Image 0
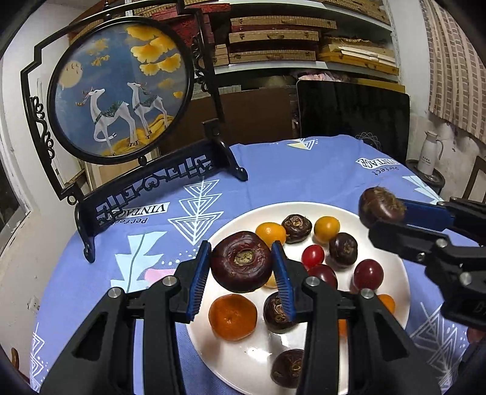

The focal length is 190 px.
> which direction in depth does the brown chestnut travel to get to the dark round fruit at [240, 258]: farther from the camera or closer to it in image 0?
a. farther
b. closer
b
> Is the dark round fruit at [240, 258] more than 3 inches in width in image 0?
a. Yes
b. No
b
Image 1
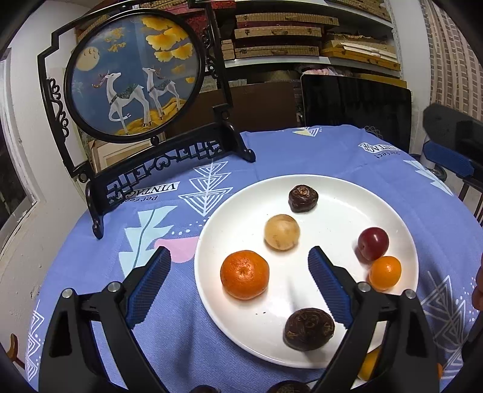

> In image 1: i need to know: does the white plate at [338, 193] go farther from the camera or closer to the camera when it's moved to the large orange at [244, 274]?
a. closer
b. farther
a
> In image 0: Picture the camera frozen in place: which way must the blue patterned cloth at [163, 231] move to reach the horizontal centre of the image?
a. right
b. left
a
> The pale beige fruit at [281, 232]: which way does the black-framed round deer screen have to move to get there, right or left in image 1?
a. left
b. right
b
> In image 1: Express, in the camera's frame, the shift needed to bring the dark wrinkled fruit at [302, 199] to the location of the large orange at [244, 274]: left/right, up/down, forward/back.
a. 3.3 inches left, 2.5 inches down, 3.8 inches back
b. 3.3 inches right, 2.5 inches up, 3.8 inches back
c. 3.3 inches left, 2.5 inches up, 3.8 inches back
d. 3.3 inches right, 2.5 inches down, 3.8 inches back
a
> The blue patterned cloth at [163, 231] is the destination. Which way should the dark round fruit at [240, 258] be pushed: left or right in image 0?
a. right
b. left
b
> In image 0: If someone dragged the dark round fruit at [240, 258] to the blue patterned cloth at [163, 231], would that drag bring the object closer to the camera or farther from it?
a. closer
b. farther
b
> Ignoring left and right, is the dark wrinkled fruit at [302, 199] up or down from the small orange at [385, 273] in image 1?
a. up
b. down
a
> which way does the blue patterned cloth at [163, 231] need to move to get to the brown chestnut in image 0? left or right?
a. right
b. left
a
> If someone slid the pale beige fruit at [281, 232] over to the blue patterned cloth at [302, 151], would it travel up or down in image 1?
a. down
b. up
b
